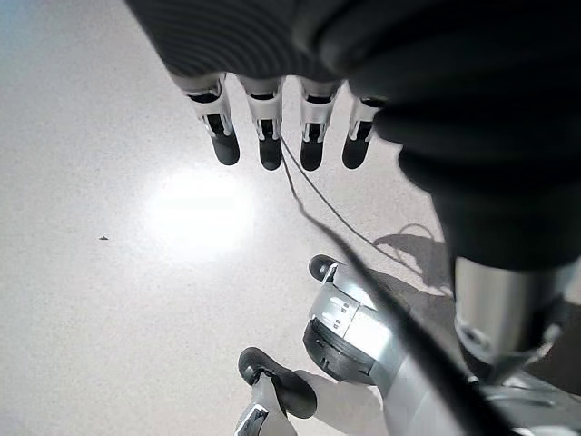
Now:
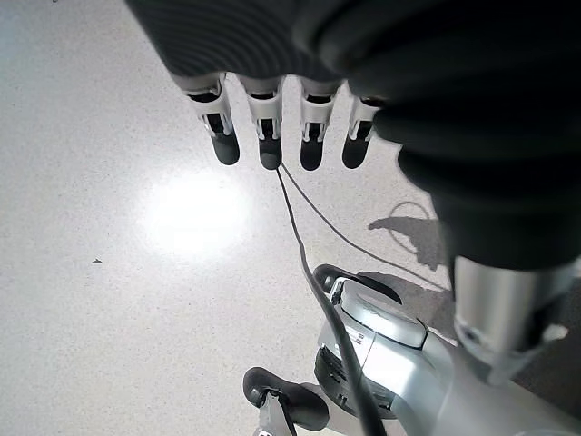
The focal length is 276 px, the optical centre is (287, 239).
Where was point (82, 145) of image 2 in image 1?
[97, 128]
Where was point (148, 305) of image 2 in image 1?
[149, 284]
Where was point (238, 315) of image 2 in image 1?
[234, 299]
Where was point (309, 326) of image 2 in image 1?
[302, 314]
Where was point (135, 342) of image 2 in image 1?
[134, 319]
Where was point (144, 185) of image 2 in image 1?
[154, 169]
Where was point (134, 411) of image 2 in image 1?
[128, 385]
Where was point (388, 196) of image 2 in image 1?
[388, 195]
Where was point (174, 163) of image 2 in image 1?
[184, 150]
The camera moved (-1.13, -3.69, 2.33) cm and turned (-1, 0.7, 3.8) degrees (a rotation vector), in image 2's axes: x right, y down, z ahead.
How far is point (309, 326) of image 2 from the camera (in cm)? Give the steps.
In image 1: (302, 314)
Lens distortion: small
Corrected for the turn = (302, 314) rotated by (1, -0.7, -3.8) degrees = (303, 308)
Shift in y = 308 − 326 = -18 px
Pixels from centre = 308 − 239 = 69 px
Depth = (focal length × move down − pixels from centre × move ahead) ÷ shift = (276 × (-3.69) − 69 × 2.33) ÷ (-18) = (-1018.44 − 160.77) ÷ (-18) = -1179.21 ÷ (-18) = 65.5 cm
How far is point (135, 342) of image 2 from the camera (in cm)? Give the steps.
In image 1: (134, 319)
Lens distortion: small
Corrected for the turn = (134, 319) rotated by (1, -0.7, -3.8) degrees = (136, 324)
Shift in y = 324 − 342 = -18 px
Pixels from centre = 324 − 239 = 85 px
Depth = (focal length × move down − pixels from centre × move ahead) ÷ shift = (276 × (-3.69) − 85 × 2.33) ÷ (-18) = (-1018.44 − 198.05) ÷ (-18) = -1216.49 ÷ (-18) = 67.6 cm
